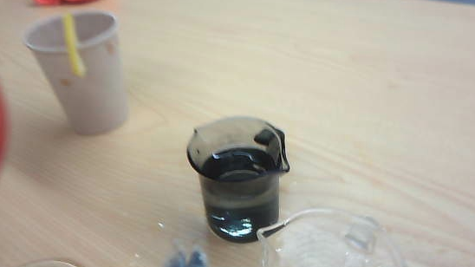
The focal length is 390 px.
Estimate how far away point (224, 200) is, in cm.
23.4
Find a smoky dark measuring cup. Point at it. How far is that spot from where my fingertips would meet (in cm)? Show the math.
Where the fingertips would meet: pixel (188, 258), depth ≈ 9.6 cm
Smoky dark measuring cup: pixel (236, 153), depth ≈ 26.0 cm
Forward = object depth − fingertip depth = 26.0 − 9.6 = 16.4 cm
Right of the fingertips ≈ 1.6 cm
Down from the fingertips ≈ -0.5 cm
Total distance = √(forward² + right² + down²) = √(16.4² + 1.6² + (-0.5)²) = 16.5 cm
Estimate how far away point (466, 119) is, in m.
0.333
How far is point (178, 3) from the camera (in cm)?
61.0
